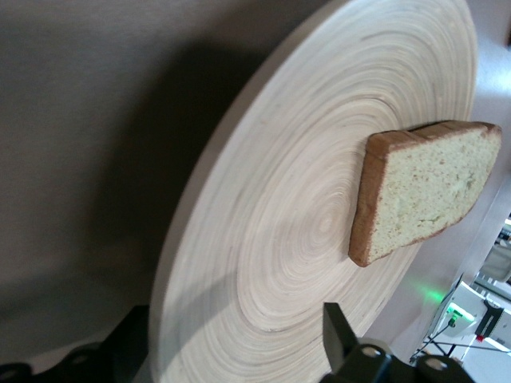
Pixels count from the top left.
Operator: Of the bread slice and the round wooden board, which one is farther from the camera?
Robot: The bread slice.
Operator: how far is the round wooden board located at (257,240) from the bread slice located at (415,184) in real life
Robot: 14.3cm.
